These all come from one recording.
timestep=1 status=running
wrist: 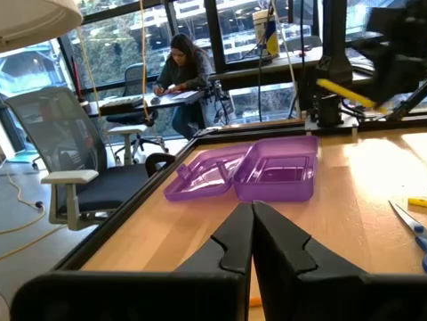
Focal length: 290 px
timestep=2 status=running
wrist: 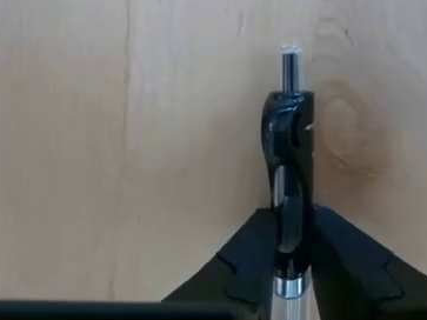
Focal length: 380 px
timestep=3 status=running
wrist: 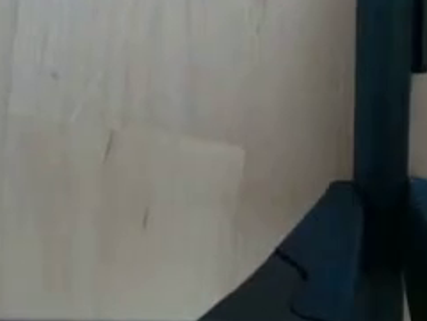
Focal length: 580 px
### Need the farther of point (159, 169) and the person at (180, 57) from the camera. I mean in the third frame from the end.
person at (180, 57)

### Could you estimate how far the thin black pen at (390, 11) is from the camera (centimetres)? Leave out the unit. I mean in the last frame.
9

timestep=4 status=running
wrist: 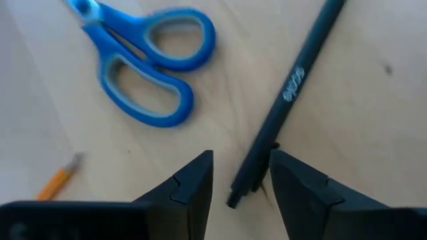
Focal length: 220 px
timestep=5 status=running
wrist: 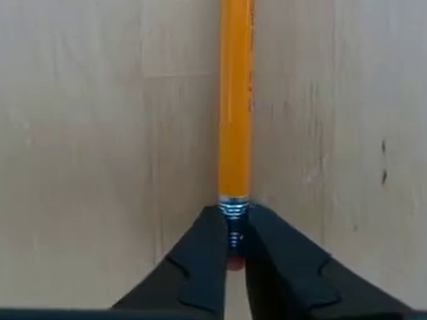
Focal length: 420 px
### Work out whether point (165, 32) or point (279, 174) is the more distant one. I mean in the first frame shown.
point (165, 32)

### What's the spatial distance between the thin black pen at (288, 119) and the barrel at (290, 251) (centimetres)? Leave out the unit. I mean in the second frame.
3

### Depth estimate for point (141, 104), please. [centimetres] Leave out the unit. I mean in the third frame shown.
11

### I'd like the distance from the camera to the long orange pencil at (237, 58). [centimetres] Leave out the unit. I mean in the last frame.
9

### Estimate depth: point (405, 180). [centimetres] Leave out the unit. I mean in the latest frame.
10

